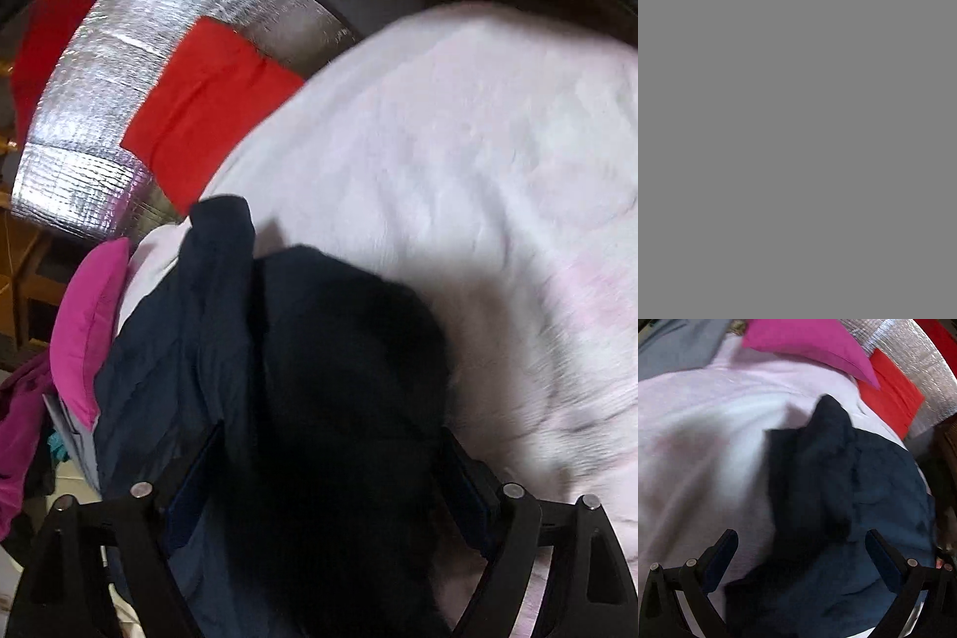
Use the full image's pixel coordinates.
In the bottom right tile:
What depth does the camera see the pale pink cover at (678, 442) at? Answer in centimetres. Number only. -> 12.6
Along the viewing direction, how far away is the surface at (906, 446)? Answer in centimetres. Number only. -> 87.0
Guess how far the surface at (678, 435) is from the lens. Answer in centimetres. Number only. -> 12.9
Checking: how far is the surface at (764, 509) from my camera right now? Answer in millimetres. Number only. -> 147
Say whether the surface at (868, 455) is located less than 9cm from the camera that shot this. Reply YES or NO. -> NO
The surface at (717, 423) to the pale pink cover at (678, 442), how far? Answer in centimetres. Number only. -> 5.6
